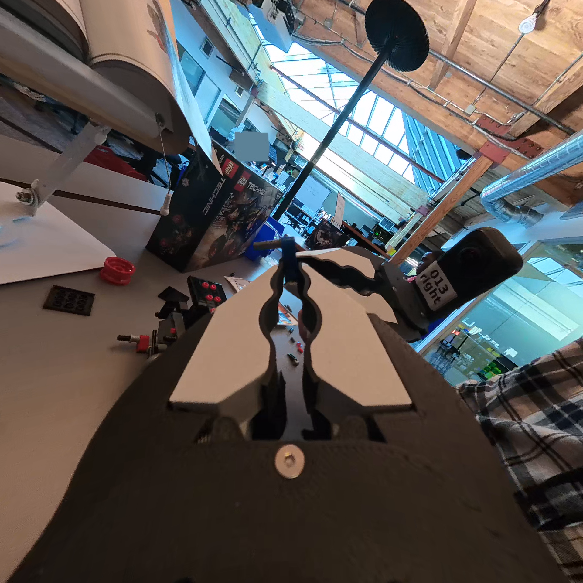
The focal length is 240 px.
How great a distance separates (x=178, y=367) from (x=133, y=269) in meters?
0.28

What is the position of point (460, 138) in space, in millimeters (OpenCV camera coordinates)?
(2426, -2200, 3506)

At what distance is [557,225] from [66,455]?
494.4 centimetres

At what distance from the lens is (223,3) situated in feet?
16.06

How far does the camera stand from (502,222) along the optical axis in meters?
4.49

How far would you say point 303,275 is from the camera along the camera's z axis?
0.394 ft

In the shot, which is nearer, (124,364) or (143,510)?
(143,510)

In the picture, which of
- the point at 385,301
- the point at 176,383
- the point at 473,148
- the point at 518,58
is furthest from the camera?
the point at 473,148

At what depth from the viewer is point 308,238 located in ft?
7.03

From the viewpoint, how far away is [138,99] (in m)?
0.22

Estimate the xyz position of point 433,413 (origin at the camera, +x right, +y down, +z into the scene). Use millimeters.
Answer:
(35, 31, 61)

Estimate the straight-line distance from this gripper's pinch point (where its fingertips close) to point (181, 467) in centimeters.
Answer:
11.7

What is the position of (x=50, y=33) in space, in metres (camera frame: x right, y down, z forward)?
(-0.157, -0.168, 0.159)

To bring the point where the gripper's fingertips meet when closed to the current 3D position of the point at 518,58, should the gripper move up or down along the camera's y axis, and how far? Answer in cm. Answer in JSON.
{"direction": "up", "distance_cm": 252.4}

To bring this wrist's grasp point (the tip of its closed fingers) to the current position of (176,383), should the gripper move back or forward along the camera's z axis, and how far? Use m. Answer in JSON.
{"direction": "back", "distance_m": 0.083}

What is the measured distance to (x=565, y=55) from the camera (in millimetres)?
2369

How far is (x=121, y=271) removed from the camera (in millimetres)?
277

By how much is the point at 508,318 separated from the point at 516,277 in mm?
839

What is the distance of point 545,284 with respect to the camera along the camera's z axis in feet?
10.17

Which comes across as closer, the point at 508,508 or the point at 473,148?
the point at 508,508

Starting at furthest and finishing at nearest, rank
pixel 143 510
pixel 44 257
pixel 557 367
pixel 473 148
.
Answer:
pixel 473 148 → pixel 557 367 → pixel 44 257 → pixel 143 510

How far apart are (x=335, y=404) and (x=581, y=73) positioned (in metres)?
3.79

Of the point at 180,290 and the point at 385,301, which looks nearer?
the point at 385,301

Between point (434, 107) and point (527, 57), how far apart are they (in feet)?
3.45

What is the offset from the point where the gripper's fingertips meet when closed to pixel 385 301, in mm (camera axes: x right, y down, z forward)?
(77, 24, 49)

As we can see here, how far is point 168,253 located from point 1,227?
0.557 feet

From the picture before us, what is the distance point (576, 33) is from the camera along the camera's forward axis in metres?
2.18
